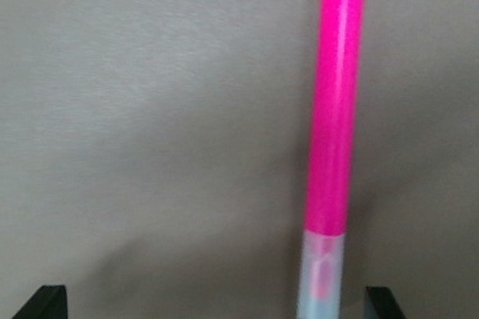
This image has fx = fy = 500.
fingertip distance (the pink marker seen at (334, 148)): 0.064 meters
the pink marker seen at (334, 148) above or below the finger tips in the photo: above
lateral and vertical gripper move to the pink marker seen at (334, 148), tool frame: 0.040 meters right / 0.047 meters up
